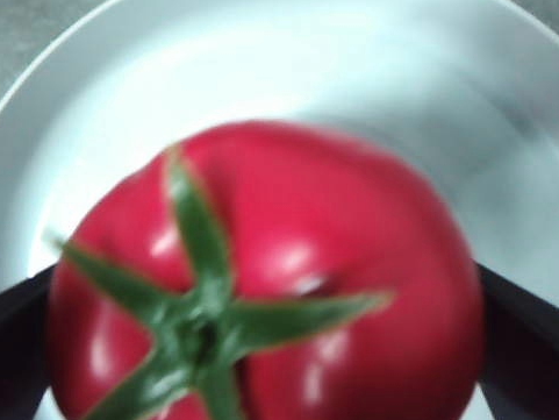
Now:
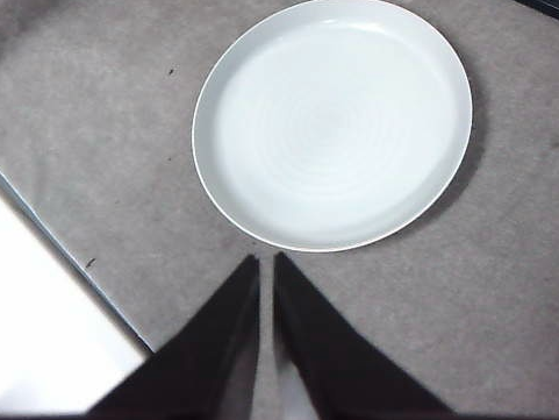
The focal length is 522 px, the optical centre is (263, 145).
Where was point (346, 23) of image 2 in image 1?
[383, 21]
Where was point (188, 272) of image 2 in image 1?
out of view
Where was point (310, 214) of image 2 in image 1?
out of view
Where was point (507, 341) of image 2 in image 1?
out of view
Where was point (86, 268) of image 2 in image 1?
out of view
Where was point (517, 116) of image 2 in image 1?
out of view
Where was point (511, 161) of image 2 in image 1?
out of view
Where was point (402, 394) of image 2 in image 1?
on the gripper
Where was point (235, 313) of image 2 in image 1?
on the gripper
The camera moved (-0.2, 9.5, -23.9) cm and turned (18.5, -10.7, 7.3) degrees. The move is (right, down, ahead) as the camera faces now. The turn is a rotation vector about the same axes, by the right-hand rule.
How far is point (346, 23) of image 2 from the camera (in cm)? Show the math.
Same point in image 1: (383, 21)
Lens distortion: small
With the camera's turn undone = (383, 21) rotated by (-18.5, 10.7, -7.3) degrees = (480, 169)
Shift in y = 169 - 23 = 146 px
Pixels from centre = 169 - 145 = 24 px
Depth = (focal length × move down - pixels from centre × move ahead) / shift = (522 × 9.5 - 24 × (-23.9)) / 146 = (4959 - (-573.6)) / 146 = 5532.6 / 146 = 37.9 cm
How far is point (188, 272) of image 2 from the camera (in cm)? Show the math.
Same point in image 1: out of view, so can't triangulate
Depth ≈ 34.9 cm
